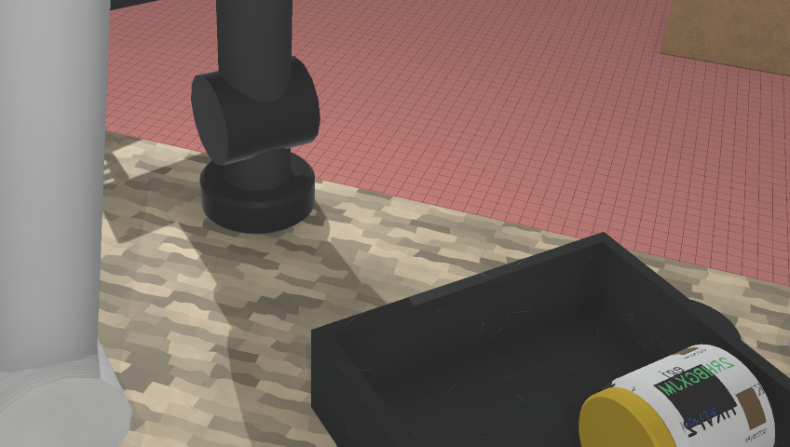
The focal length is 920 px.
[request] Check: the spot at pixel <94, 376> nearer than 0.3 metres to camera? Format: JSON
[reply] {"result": false}
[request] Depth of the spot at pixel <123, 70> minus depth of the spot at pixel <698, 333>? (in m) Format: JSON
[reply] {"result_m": 2.32}
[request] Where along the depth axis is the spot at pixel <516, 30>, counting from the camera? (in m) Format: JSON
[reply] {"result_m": 3.41}
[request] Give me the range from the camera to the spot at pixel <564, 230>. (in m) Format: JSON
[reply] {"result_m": 2.36}
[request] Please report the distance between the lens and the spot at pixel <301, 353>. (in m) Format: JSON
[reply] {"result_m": 0.72}
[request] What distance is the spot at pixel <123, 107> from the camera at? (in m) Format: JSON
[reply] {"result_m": 2.78}
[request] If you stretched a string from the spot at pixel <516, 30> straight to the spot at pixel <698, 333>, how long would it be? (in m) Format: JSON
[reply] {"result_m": 2.88}
